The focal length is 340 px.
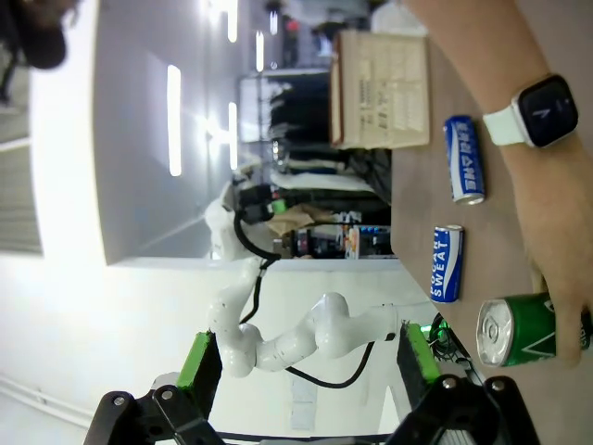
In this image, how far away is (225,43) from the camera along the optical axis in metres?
3.55

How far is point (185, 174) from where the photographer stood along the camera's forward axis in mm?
3123

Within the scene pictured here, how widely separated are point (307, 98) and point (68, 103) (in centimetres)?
152.9

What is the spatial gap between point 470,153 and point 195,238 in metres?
3.17

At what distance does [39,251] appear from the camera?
2220 millimetres

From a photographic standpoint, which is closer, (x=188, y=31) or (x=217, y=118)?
(x=188, y=31)

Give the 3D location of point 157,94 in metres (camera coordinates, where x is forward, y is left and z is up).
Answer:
(2.516, 1.193, 1.140)

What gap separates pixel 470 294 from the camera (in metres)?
0.50

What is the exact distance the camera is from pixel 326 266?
2050mm

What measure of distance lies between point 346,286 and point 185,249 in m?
1.77

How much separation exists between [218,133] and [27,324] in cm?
291.3

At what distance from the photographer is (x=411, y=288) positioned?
198.9 centimetres

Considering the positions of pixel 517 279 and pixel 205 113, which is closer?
pixel 517 279

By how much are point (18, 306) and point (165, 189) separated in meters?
1.64

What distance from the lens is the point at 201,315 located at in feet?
6.31

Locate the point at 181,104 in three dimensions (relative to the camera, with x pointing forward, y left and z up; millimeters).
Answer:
(2960, 1141, 1204)

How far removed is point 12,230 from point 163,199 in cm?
147.9

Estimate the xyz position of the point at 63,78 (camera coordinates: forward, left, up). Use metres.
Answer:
(1.646, 1.524, 0.975)

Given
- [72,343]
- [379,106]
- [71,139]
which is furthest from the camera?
[72,343]

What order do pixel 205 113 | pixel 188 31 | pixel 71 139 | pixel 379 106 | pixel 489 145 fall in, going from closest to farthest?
pixel 489 145 → pixel 379 106 → pixel 71 139 → pixel 188 31 → pixel 205 113

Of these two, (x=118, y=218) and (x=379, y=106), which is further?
(x=118, y=218)

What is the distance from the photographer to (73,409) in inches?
85.28

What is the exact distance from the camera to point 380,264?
205.4cm
